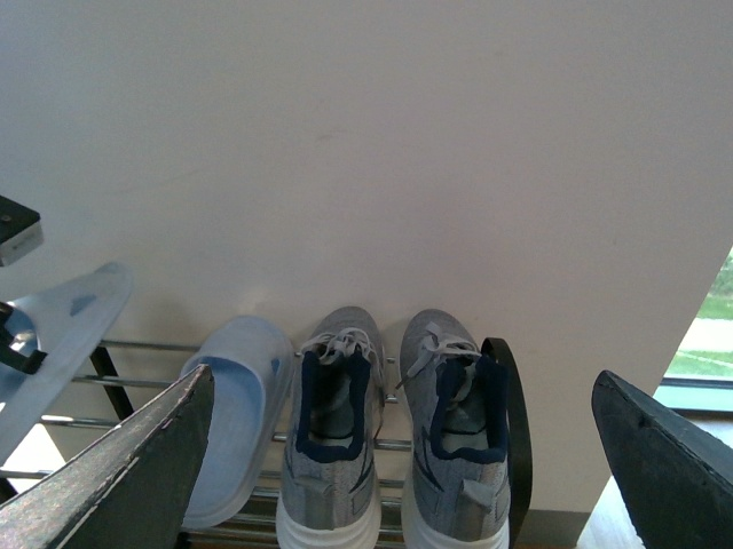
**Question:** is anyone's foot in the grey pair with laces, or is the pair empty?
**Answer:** the pair is empty.

**Question:** Which object has the greater depth, the sneakers at x=333, y=458 or the point at x=274, y=119?
**Answer:** The point at x=274, y=119

**Question:** What distance is the point at x=416, y=289 from the camera at? No need to be exact.
**Answer:** 50cm

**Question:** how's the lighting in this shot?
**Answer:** dim indoors, bright outside

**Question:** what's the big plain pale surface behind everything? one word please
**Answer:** wall

